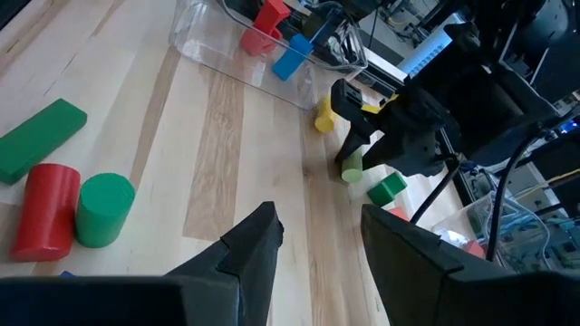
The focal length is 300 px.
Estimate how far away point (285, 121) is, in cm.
41.5
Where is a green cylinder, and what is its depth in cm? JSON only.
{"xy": [107, 190], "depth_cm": 18.2}
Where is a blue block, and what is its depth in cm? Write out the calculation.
Position in the image: (288, 62)
Edges: (277, 74), (305, 39)
Span in pixels = √((305 − 277)² + (74 − 39)²) = 45 px
True span ≈ 6.8 cm
Depth = focal length × true span ÷ span in pixels = 300 × 6.8 ÷ 45 = 45.3 cm
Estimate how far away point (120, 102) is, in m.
0.28
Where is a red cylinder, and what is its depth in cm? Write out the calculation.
Position in the image: (43, 243)
Edges: (39, 260), (59, 165)
Span in pixels = √((59 − 39)² + (260 − 165)²) = 97 px
True span ≈ 6.2 cm
Depth = focal length × true span ÷ span in pixels = 300 × 6.2 ÷ 97 = 19.2 cm
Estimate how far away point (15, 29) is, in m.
0.26
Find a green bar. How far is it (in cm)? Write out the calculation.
Position in the image: (37, 137)
Edges: (23, 123), (48, 154)
Span in pixels = √((48 − 23)² + (154 − 123)²) = 40 px
True span ≈ 2.8 cm
Depth = focal length × true span ÷ span in pixels = 300 × 2.8 ÷ 40 = 21.0 cm
